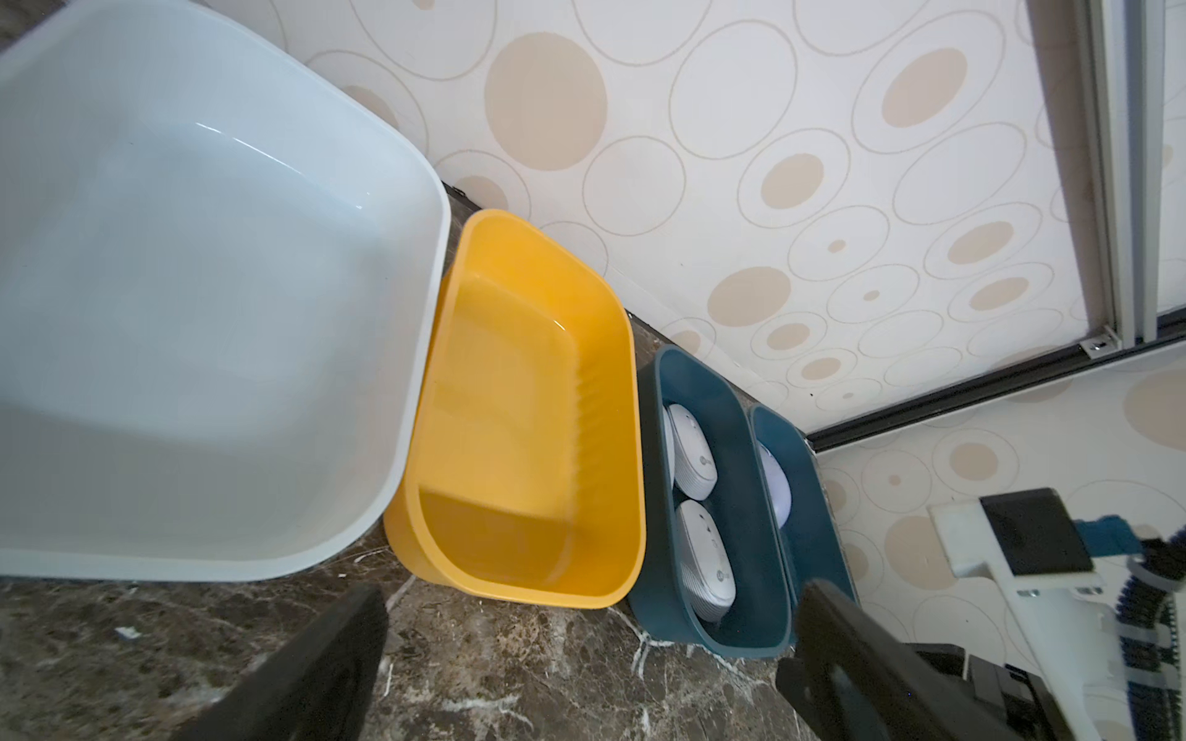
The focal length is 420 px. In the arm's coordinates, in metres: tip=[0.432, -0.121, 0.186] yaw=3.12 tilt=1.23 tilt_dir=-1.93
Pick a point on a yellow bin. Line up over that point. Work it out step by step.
Yellow bin: pixel (513, 518)
Going straight down, the gripper lands at: (341, 652)
Gap right in the image ≈ 0.083 m
Gap up in the image ≈ 0.075 m
Image right, in the arm's axes = (cos(yaw), sin(yaw)) = (cos(3.12), sin(3.12)) = (-1.000, 0.022)
Image up, in the arm's axes = (-sin(yaw), cos(yaw)) = (-0.022, -1.000)
Move = gap right * image right + gap up * image up = 0.083 * (-1.000, 0.022) + 0.075 * (-0.022, -1.000) = (-0.085, -0.073) m
Target = tip + move = (0.432, -0.121) + (-0.085, -0.073) = (0.347, -0.194) m
Length of the move = sqrt((-0.085)^2 + (-0.073)^2) = 0.112 m
Lined up before the move (within 0.02 m)? 0.112 >= 0.02, so no
